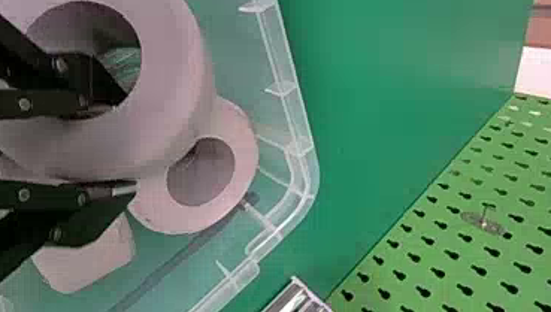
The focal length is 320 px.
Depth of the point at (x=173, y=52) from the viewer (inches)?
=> 4.9 in
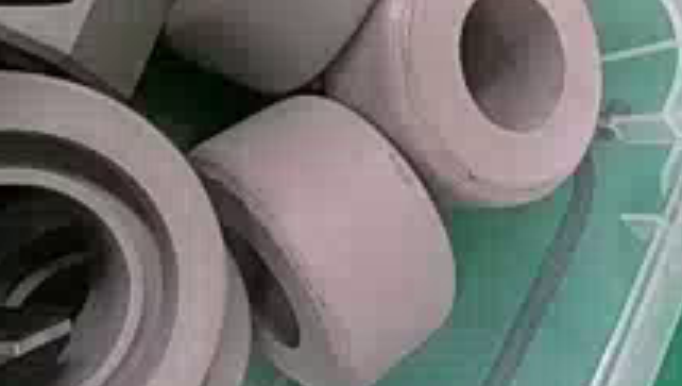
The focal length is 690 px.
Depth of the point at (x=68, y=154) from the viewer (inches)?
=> 6.4 in
